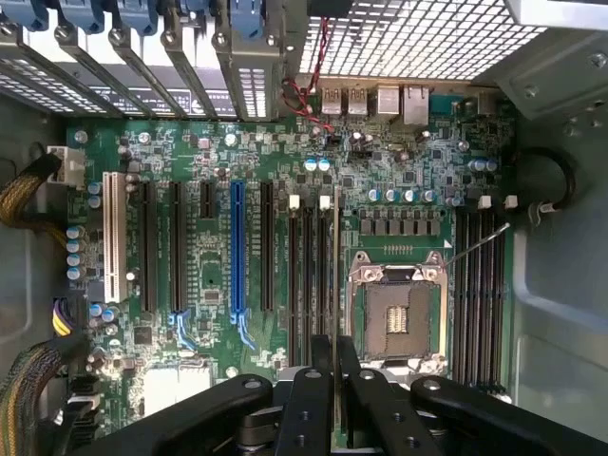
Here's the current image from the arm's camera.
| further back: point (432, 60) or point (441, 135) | point (441, 135) |
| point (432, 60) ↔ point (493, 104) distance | 8.3 centimetres |
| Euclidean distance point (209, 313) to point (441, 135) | 21.2 centimetres |
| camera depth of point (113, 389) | 26.1 centimetres |
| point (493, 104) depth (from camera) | 25.8 centimetres |
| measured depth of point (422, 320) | 27.8 centimetres |
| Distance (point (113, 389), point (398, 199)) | 24.4 centimetres |
